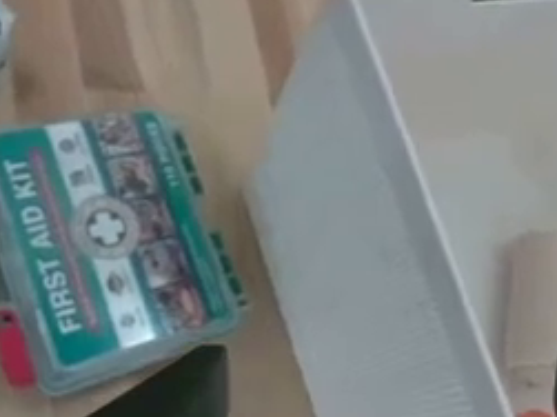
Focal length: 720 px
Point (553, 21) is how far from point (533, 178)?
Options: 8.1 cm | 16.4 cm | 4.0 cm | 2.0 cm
16.4 cm
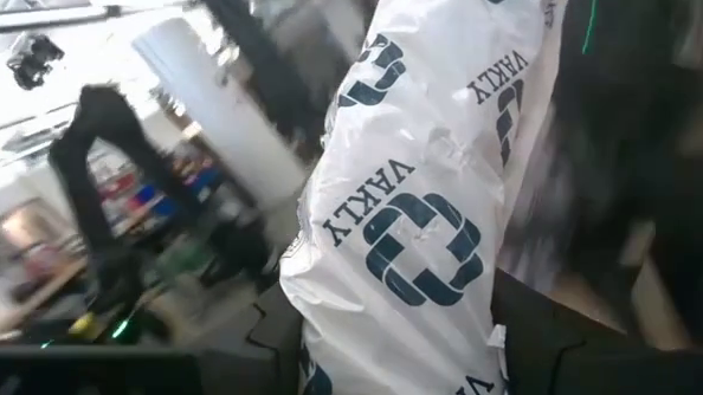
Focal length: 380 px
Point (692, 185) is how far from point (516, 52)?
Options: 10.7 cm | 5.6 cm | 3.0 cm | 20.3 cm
20.3 cm
